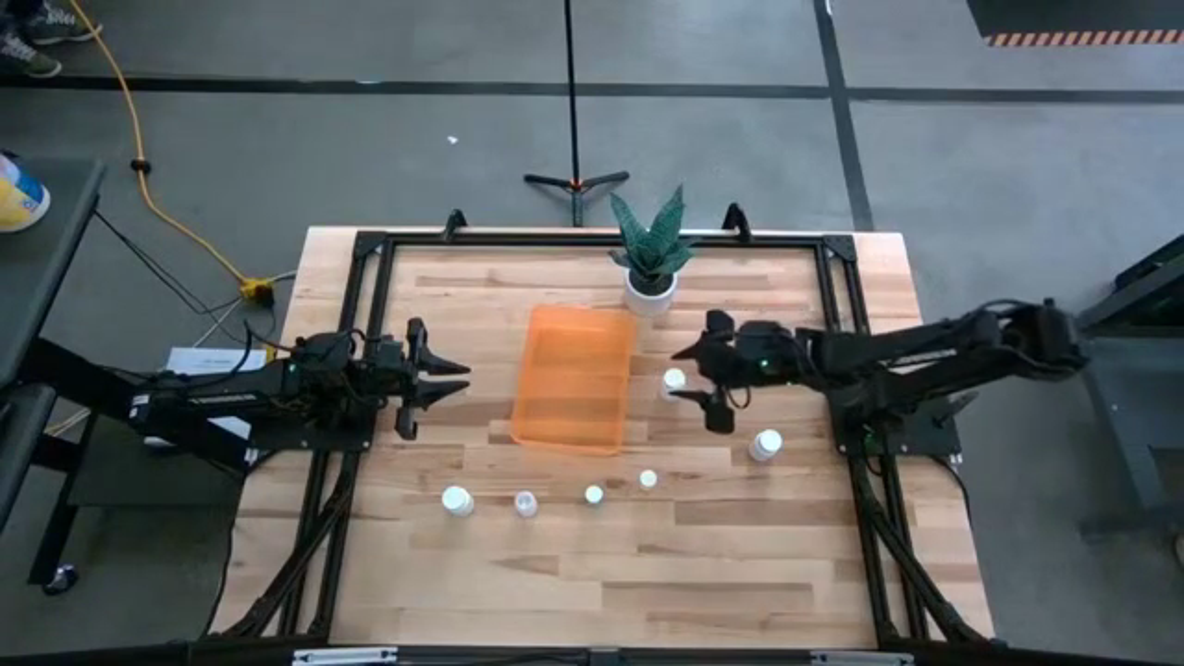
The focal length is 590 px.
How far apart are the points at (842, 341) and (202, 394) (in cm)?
90.8
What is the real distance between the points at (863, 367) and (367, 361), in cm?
70.0
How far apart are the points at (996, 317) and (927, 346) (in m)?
0.08
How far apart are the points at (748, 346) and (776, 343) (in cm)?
3.7
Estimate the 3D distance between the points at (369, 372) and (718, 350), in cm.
50.9
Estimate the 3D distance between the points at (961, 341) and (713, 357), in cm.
30.3
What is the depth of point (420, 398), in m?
0.85
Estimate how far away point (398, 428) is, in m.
0.82
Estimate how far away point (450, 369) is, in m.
0.90
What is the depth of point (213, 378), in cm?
85.8
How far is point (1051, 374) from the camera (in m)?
0.69
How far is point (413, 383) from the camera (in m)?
0.88
